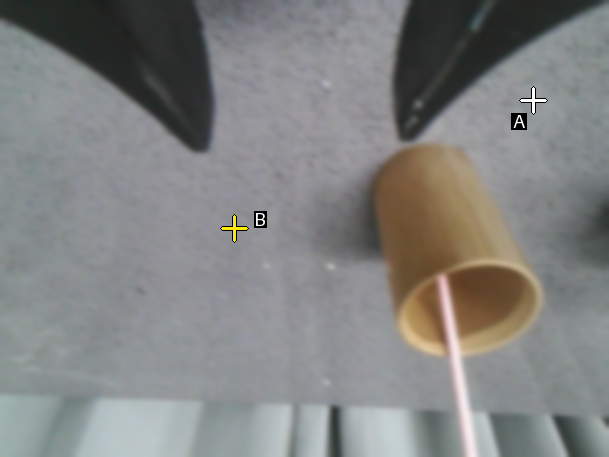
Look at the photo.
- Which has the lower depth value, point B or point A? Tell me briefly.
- Should be point A.
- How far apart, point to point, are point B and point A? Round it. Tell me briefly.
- Just about 24 cm.
